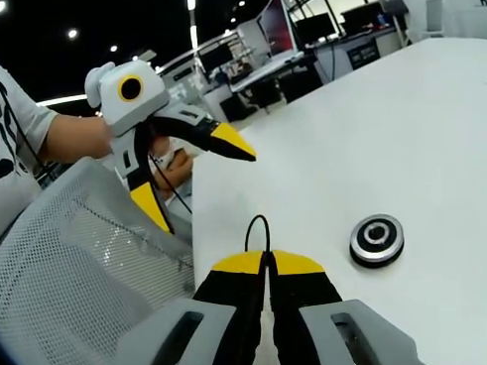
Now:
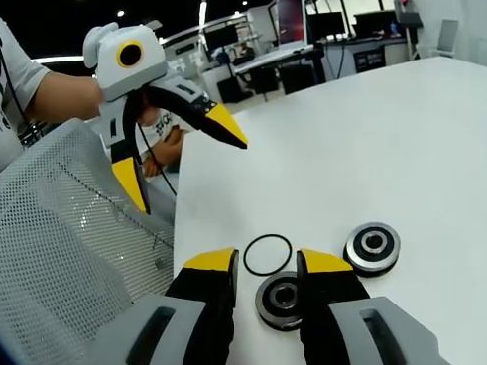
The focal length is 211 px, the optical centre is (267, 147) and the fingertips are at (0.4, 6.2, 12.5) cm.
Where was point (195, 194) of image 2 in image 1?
[210, 212]
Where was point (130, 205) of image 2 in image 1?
[151, 232]
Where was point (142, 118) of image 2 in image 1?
[153, 149]
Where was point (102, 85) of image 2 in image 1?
[109, 122]
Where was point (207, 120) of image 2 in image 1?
[213, 139]
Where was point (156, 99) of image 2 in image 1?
[163, 128]
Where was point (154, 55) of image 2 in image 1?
[153, 85]
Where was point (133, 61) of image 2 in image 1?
[134, 95]
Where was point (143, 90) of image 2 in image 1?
[149, 121]
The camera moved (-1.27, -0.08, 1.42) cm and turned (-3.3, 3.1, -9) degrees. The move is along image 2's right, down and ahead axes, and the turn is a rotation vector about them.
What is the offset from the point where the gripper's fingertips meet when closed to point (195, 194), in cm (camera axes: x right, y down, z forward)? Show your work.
Match in image 1: (210, 212)
Lens distortion: small
Without the rotation = (210, 212) rotated by (3.3, -3.1, 9) degrees = (190, 189)
Shift in x = 190 − 195 = -5 px, too small to triangulate
Depth ≈ 27.0 cm
Right of the camera ≈ -9.7 cm
Down from the camera ≈ 6.5 cm
From the fingertips = (right, down, depth) − fingertips = (-9.7, 6.5, 27.0) − (0.4, 6.2, 12.5) = (-10.1, 0.3, 14.5) cm
Between the fingers? no
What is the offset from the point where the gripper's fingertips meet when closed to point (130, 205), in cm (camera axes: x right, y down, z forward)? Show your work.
Match in image 1: (151, 232)
Lens distortion: too large to triangulate
Depth ≈ 21.0 cm
Right of the camera ≈ -16.6 cm
Down from the camera ≈ 7.1 cm
From the fingertips = (right, down, depth) − fingertips = (-16.6, 7.1, 21.0) − (0.4, 6.2, 12.5) = (-17.0, 0.9, 8.5) cm
Between the fingers? no
